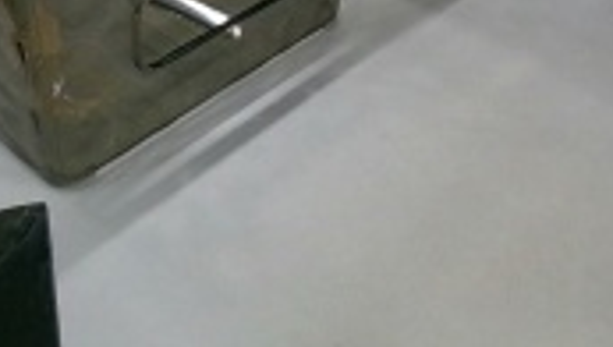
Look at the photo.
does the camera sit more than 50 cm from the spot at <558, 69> no
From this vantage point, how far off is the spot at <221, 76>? 28.4 cm
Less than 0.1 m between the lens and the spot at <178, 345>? no
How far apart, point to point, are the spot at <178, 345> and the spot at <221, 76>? 10.8 cm
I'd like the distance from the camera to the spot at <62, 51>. 21.5 cm
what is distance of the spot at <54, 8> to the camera 20.4 cm
